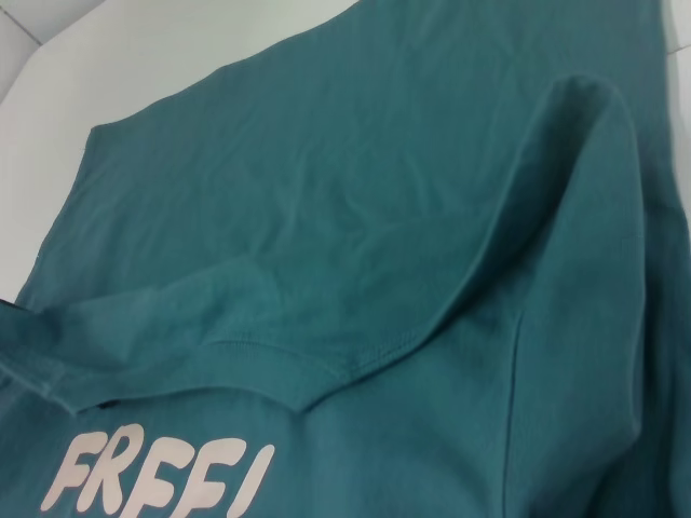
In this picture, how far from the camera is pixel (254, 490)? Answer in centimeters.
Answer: around 29.0 centimeters
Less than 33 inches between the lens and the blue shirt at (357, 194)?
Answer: yep
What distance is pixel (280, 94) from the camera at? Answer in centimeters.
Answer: around 49.7 centimeters
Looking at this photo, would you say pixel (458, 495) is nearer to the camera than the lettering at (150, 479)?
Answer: yep
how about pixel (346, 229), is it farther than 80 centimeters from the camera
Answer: nope
